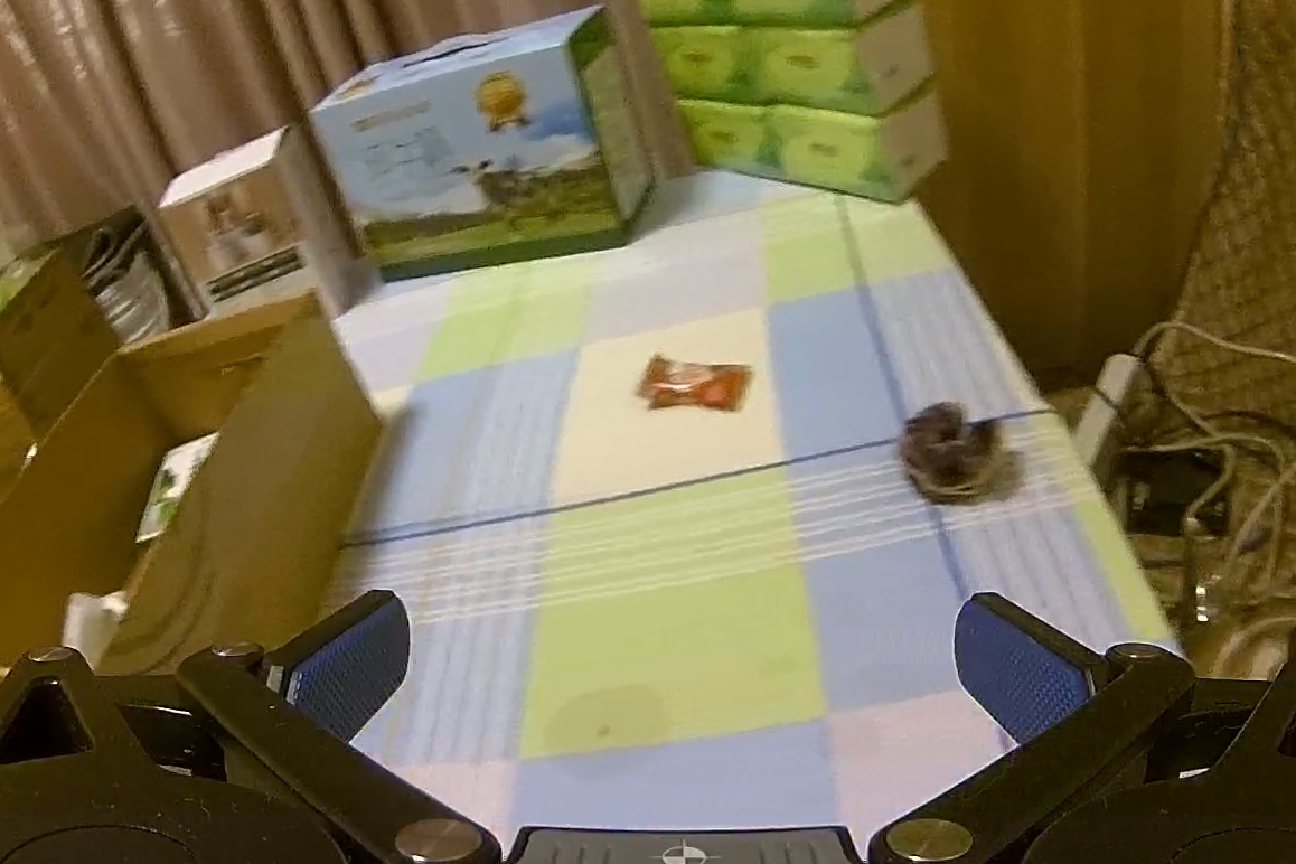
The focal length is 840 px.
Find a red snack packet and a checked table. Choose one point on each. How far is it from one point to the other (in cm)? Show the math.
Red snack packet: at (694, 384), depth: about 56.6 cm
Checked table: at (663, 575), depth: about 45.1 cm
Difference in the image plane: about 10.8 cm
Depth difference = 56.6 - 45.1 = 11.5 cm
Straight-line distance = sqrt(difference in the image plane^2 + depth difference^2) = sqrt(10.8^2 + 11.5^2) = 15.8 cm
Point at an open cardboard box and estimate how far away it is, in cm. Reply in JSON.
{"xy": [282, 430], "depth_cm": 48.6}
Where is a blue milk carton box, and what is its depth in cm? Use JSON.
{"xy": [484, 161], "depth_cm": 73.0}
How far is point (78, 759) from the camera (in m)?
0.056
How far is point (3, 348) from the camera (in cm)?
105.2
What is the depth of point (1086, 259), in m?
0.942
